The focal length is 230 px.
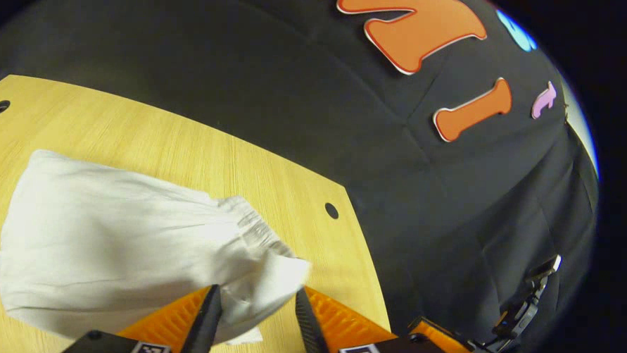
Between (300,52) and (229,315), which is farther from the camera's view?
(300,52)

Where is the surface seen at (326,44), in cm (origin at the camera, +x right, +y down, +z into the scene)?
(4.1, -27.7, 35.2)

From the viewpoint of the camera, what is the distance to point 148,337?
0.05 metres

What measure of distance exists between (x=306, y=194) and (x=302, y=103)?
0.26 m

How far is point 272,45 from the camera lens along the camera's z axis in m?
0.34

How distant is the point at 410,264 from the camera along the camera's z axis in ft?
2.76

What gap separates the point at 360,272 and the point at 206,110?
0.61 meters

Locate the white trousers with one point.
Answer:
(120, 254)

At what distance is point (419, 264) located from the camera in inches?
32.80

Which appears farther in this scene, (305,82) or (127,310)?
(305,82)

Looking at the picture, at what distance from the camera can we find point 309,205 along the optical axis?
1.891 feet

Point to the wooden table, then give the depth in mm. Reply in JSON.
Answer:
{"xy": [262, 169], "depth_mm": 517}

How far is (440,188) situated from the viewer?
28.46 inches

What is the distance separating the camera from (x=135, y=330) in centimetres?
5.1

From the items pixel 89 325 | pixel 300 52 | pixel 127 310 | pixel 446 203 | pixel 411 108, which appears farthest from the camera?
pixel 446 203

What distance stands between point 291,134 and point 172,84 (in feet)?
1.02

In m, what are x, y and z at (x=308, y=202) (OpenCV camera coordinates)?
(-0.012, 0.076, 0.577)

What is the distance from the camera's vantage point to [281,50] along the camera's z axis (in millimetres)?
357

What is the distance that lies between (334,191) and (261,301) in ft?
2.06
